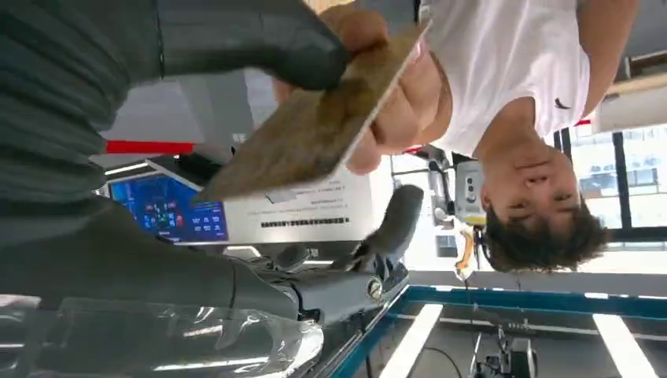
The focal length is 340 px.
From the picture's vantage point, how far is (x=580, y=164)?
4.265 metres

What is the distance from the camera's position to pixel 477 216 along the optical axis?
1.753 metres
